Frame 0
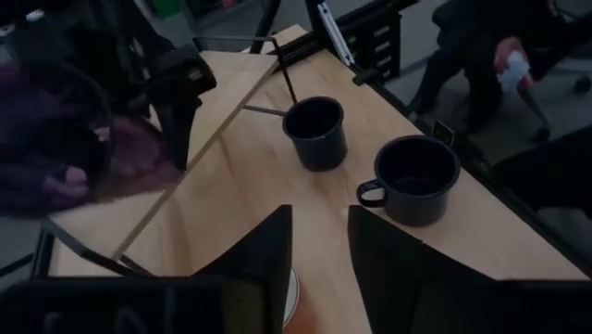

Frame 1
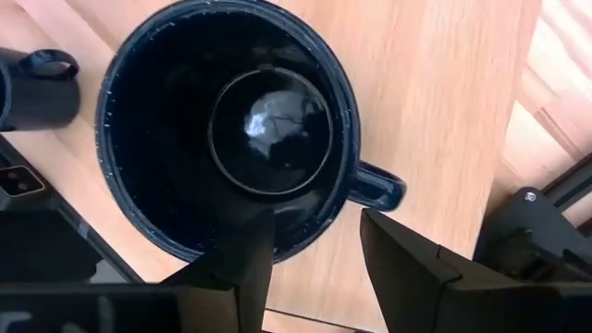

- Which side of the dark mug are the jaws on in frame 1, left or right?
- Right.
